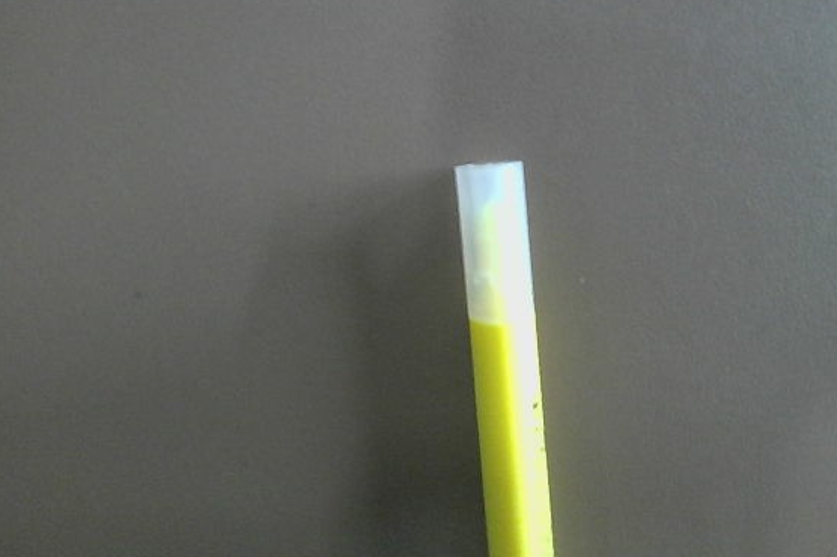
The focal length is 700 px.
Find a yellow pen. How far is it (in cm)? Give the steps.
Position in the image: (503, 408)
Edge pixels: (471, 363), (538, 358)
Span in pixels = sqrt((538 - 471)^2 + (363 - 358)^2) = 67 px
True span ≈ 1.6 cm
Depth = focal length * true span / span in pixels = 700 * 1.6 / 67 = 16.7 cm
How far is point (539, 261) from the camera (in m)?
0.168
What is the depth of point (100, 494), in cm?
17.0
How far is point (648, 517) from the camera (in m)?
0.173
